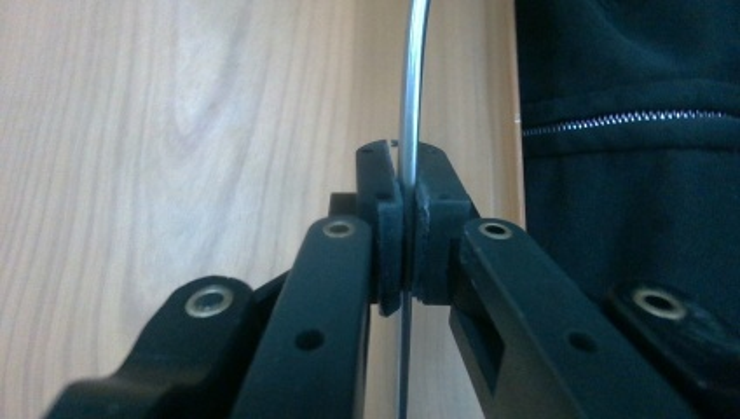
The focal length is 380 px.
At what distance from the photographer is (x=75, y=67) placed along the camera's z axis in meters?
0.155

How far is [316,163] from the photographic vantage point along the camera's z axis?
16.2cm

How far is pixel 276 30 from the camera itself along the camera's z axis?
171mm

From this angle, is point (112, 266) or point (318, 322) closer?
point (318, 322)

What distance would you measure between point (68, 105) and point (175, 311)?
0.464 ft

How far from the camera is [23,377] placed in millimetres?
132

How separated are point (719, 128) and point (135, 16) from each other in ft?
0.783

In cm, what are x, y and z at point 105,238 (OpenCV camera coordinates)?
(-10.2, 1.1, 14.4)

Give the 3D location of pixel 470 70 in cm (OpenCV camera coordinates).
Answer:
(4.8, -6.7, 18.1)

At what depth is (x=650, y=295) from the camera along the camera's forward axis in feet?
0.208

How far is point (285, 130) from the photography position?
0.163 m

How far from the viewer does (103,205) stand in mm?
147

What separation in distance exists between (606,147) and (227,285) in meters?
0.161

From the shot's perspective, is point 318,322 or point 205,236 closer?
point 318,322

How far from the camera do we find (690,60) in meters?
0.149

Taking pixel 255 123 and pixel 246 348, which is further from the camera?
pixel 255 123

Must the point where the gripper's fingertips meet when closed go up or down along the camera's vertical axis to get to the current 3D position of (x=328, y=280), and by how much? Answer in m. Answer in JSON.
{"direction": "down", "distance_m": 0.017}

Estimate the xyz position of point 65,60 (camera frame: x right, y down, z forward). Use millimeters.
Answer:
(-126, -62, 155)

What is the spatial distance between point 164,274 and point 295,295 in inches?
4.20

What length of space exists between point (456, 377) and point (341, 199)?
0.322 feet

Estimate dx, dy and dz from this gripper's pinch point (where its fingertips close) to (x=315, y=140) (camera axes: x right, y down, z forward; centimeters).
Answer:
(-2.9, -2.5, 5.6)

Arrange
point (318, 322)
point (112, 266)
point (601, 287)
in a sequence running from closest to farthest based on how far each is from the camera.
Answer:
point (318, 322), point (112, 266), point (601, 287)

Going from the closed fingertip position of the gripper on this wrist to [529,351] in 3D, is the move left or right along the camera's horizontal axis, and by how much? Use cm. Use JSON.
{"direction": "right", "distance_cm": 1.9}

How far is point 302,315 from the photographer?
0.192ft

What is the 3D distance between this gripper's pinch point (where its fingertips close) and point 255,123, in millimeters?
83

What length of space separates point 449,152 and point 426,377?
9.6 centimetres

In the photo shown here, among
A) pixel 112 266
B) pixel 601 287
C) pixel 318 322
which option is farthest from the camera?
pixel 601 287
